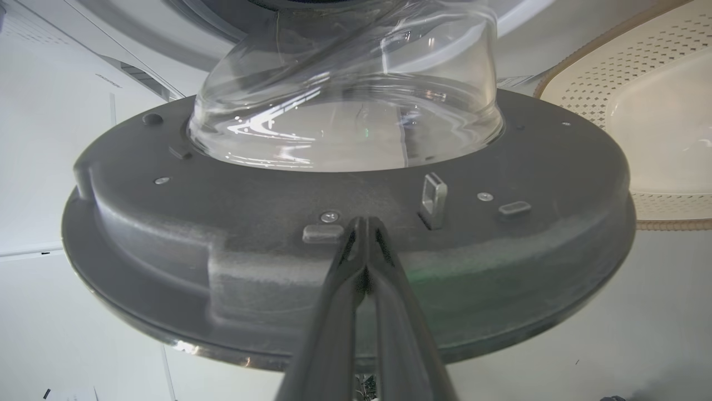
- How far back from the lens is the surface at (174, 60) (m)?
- approx. 0.322 m
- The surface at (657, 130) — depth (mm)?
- approx. 344 mm
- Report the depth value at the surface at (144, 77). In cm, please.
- approx. 33.7 cm
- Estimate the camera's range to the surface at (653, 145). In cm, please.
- approx. 35.3 cm
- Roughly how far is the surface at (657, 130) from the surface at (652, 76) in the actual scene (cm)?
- approx. 9.7 cm
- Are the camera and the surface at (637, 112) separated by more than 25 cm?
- yes
